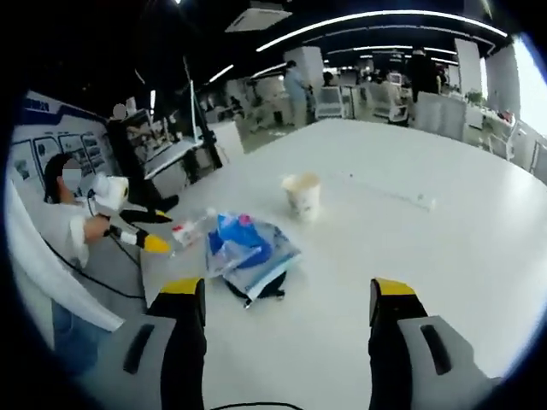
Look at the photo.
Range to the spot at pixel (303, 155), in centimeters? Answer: 64.2 centimeters
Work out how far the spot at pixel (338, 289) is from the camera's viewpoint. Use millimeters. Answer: 234 millimeters
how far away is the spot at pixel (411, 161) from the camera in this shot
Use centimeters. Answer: 45.8 centimeters
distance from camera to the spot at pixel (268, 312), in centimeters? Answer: 22.9 centimeters
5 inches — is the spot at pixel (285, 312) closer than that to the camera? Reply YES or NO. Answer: NO
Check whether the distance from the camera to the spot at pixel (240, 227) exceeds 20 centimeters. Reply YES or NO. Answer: YES
